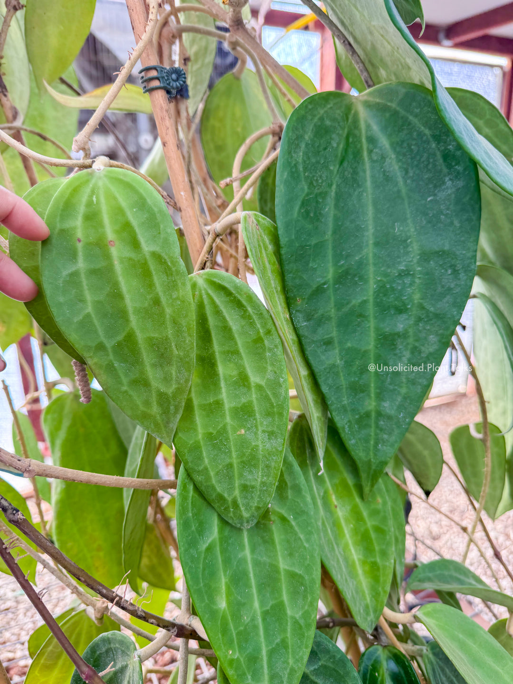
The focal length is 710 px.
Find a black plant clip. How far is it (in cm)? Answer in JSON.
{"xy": [167, 80], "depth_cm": 43.1}
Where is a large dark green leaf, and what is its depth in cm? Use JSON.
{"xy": [375, 254], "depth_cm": 36.6}
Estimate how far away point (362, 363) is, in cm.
37.1
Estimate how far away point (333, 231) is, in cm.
36.9
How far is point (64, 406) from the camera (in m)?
0.55
